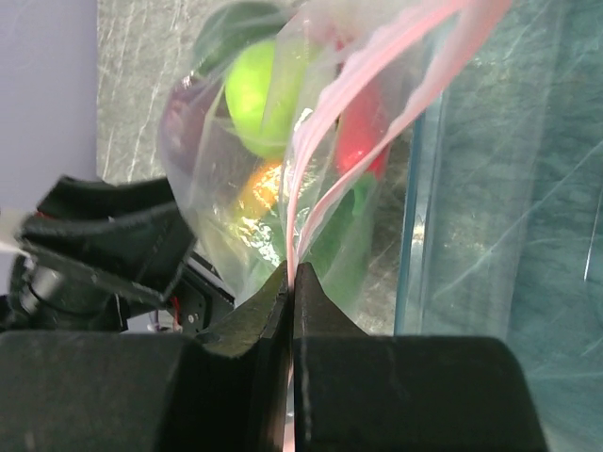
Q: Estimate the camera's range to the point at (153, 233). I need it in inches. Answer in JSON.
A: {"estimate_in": 10.2}
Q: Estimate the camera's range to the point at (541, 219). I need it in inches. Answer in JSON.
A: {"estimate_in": 8.6}
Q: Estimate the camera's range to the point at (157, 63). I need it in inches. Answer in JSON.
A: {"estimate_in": 18.2}
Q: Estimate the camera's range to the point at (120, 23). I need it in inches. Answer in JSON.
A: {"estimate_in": 20.1}
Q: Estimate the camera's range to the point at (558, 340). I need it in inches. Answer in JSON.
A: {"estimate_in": 8.7}
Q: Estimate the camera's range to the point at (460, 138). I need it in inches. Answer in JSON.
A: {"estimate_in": 9.5}
